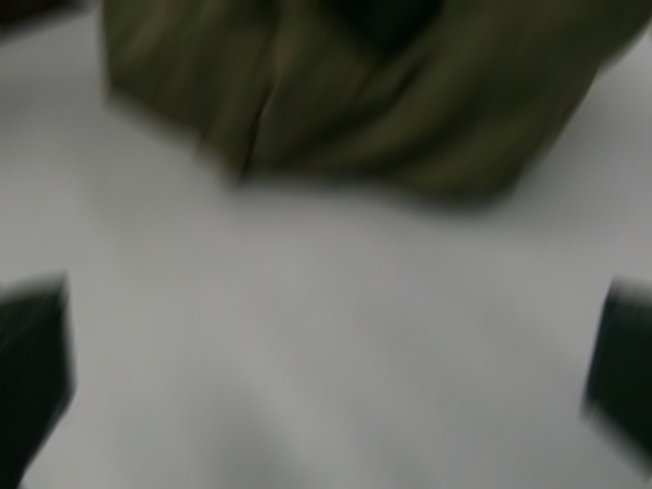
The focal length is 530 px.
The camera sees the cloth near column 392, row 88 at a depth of 6.8 inches.
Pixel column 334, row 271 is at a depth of 7.3 inches.
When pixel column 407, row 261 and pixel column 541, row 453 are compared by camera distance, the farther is pixel column 407, row 261.
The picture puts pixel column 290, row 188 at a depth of 8.4 inches.
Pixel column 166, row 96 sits 7.0 inches from the camera.
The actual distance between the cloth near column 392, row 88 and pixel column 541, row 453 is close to 4.5 inches.
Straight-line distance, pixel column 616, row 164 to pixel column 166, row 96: 6.6 inches.
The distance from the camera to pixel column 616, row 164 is 8.3 inches.
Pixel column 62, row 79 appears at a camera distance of 11.4 inches.
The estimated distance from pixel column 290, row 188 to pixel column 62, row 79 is 6.8 inches.
